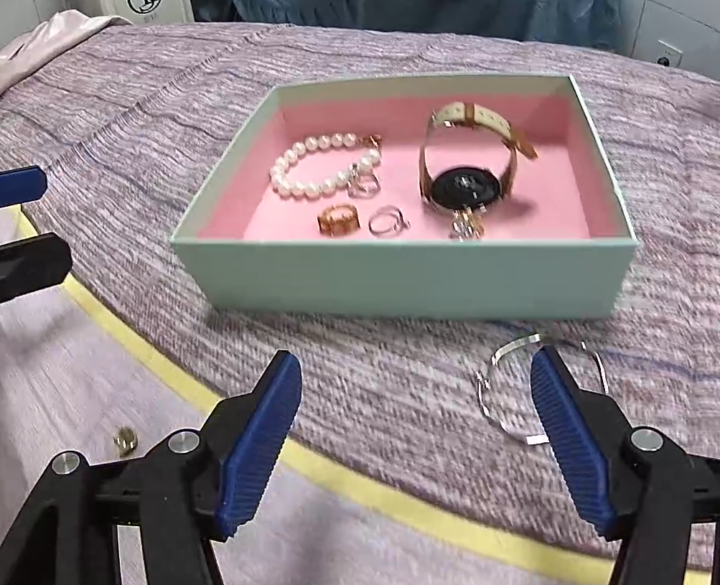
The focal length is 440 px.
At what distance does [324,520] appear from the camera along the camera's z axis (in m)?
0.148

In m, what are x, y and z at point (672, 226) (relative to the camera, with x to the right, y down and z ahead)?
(0.168, -0.032, 0.194)

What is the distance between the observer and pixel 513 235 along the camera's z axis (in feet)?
0.713

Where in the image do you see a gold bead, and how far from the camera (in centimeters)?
(125, 439), 17.9 centimeters

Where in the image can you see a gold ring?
[338, 220]

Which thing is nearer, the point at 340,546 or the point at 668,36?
the point at 340,546

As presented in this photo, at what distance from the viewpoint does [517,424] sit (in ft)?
0.518

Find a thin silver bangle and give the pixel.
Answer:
(482, 392)

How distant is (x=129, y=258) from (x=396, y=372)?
191mm

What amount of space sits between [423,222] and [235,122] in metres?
0.210

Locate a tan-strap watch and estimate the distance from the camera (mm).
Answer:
[466, 188], 233 mm

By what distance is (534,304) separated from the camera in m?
0.174

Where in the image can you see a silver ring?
(388, 220)

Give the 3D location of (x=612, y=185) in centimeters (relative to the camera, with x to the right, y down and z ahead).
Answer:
(10.6, -4.4, 16.0)

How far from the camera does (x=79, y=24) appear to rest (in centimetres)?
62.0

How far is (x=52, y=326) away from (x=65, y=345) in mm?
24

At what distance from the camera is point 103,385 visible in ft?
0.663

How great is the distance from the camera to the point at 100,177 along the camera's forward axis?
32.0cm

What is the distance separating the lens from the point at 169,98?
15.27 inches

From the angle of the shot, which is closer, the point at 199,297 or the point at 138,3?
the point at 199,297

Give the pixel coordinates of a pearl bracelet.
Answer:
[304, 174]

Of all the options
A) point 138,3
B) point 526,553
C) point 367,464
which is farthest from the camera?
point 138,3
